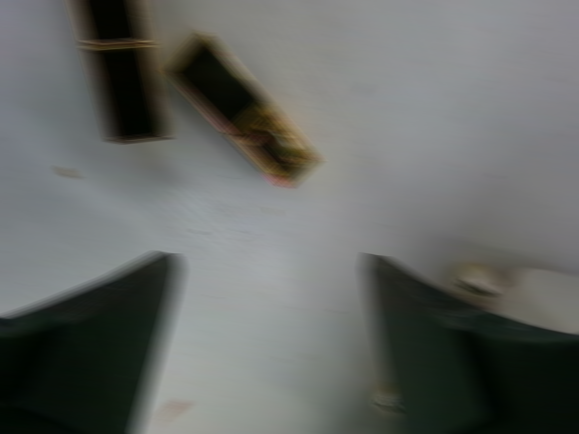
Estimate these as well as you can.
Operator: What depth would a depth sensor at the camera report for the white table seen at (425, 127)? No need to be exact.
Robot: 20 cm
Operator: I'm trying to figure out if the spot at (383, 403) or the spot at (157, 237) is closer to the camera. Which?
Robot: the spot at (157, 237)
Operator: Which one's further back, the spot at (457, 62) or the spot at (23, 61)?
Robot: the spot at (457, 62)
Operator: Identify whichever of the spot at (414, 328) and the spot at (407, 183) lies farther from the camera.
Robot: the spot at (407, 183)
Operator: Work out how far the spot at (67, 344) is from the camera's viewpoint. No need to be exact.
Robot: 8 cm
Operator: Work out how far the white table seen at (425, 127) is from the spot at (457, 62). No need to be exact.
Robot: 4 cm
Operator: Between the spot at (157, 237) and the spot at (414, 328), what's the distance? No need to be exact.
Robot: 15 cm
